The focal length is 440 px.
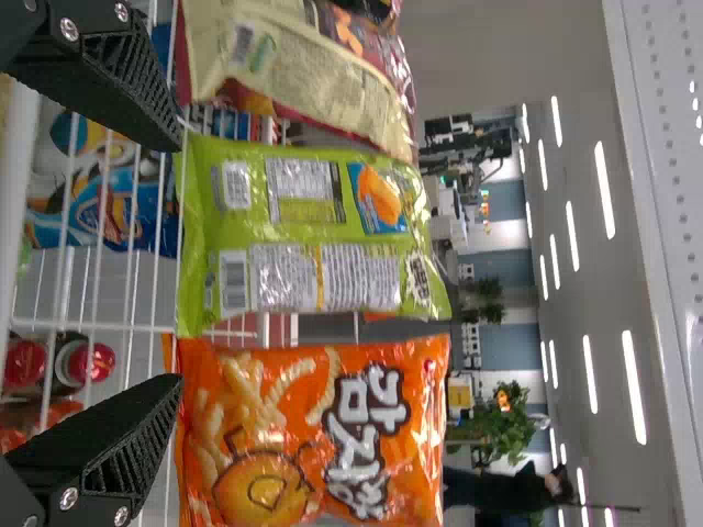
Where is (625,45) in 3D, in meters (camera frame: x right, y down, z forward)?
(0.233, -0.187, 0.371)

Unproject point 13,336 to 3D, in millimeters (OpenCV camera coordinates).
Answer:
(-296, 66, 371)

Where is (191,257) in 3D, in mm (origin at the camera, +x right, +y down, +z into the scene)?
(-126, -3, 332)

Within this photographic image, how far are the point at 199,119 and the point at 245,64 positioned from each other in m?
0.095

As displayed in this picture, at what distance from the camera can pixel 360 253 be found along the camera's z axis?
14.28 inches

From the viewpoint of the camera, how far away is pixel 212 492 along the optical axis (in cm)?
28.8

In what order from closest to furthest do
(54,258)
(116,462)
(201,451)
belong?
(116,462)
(201,451)
(54,258)

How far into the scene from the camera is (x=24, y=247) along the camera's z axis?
429 millimetres

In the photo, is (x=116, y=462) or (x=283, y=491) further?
(x=283, y=491)

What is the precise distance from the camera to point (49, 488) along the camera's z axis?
82 mm

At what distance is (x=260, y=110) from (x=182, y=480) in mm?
294

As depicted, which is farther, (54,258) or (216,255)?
(54,258)

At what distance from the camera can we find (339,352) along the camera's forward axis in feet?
1.120

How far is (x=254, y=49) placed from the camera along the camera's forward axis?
1.076ft

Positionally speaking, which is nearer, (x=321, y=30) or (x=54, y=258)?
(x=321, y=30)

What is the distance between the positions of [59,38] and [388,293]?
29.9cm

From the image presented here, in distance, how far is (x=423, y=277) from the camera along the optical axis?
1.295ft

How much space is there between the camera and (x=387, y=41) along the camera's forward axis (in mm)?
445

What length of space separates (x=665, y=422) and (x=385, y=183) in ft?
0.941

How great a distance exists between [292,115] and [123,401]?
304 mm

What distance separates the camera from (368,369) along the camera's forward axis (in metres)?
0.338

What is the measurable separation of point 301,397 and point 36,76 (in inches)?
10.05

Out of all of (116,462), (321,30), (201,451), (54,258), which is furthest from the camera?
(54,258)
